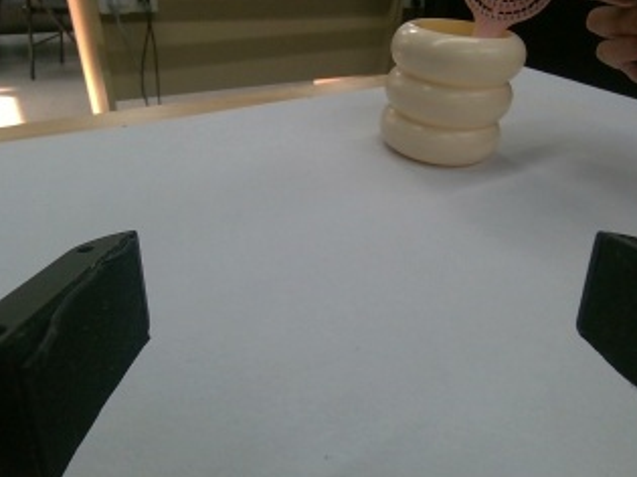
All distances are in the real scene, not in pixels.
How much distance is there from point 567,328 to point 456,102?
0.184m

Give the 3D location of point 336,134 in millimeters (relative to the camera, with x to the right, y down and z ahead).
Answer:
(17, -96, 406)

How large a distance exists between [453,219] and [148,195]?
208mm

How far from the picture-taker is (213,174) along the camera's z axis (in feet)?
1.074

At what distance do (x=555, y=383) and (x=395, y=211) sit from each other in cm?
14.7

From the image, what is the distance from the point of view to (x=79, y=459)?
0.503 feet

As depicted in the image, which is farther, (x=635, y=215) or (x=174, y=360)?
(x=635, y=215)

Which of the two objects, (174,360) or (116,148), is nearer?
(174,360)

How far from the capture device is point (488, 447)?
0.545 ft

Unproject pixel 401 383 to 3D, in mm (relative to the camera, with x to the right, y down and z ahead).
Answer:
(35, 62, 188)

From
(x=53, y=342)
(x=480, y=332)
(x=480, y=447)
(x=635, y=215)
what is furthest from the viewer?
(x=635, y=215)

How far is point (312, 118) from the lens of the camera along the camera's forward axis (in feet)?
1.440

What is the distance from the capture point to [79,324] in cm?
6.9

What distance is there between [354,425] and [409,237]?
0.137 meters

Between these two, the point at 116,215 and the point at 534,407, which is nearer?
the point at 534,407

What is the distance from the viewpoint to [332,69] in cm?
174.0

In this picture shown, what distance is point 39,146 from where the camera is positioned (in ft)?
1.134

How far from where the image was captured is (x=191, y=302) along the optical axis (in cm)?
21.8

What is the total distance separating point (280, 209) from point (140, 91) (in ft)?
4.562

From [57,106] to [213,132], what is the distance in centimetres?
239.0

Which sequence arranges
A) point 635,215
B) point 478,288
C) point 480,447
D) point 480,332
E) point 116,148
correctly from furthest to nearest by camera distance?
point 116,148
point 635,215
point 478,288
point 480,332
point 480,447

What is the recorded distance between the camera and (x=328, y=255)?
257mm

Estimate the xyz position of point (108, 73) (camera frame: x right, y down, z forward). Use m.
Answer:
(-0.680, -0.533, 1.407)
